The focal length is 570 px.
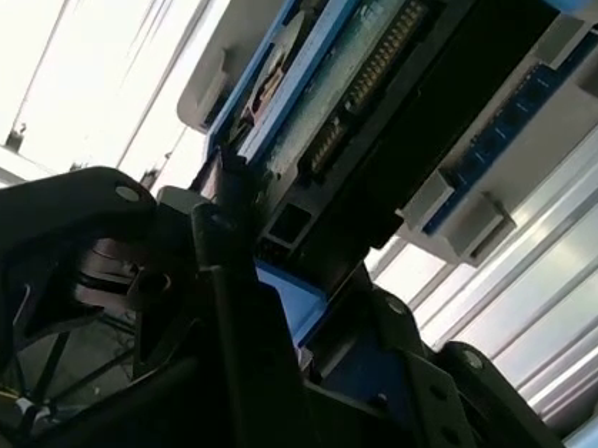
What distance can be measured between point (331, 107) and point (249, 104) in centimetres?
7.1

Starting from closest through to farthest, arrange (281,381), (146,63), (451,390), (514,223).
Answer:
1. (281,381)
2. (451,390)
3. (146,63)
4. (514,223)

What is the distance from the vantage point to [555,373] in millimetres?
445

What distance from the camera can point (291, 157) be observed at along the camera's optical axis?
12.6cm

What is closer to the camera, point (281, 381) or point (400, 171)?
point (281, 381)

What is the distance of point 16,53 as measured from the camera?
300 mm

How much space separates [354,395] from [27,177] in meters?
0.294

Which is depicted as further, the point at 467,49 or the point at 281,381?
the point at 467,49

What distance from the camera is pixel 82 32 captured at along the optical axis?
0.977 feet

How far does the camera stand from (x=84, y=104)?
0.317 m

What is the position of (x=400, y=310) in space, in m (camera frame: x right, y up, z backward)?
(0.022, -0.019, -0.128)

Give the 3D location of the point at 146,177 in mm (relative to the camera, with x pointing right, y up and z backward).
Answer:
(-95, 29, -345)

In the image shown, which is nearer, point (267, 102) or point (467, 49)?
point (467, 49)

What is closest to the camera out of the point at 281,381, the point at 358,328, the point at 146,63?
the point at 281,381

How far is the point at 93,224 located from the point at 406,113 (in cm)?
6.3

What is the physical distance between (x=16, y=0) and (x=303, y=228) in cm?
25.1

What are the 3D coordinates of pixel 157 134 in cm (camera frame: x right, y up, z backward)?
(-8.4, 5.3, -33.0)

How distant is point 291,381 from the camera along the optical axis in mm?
81

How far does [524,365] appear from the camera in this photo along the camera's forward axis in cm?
44.0

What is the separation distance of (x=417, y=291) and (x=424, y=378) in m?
0.307

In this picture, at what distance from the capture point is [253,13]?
29.3cm

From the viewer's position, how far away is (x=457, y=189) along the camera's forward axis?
12.94 inches
